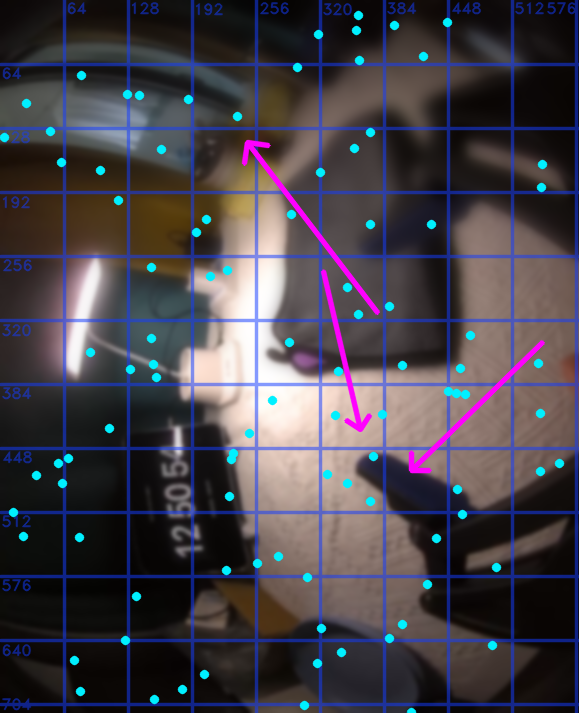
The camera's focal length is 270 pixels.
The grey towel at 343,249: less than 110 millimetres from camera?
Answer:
nope
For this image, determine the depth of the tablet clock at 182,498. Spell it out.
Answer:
three hundred sixty-eight millimetres
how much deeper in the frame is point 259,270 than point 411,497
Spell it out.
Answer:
three hundred forty-seven millimetres
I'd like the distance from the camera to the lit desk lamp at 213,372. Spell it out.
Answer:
four hundred forty-nine millimetres
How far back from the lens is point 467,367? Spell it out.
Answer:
one hundred sixty-eight millimetres
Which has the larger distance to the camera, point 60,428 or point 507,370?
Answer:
point 60,428
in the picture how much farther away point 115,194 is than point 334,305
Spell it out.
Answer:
one hundred eight millimetres
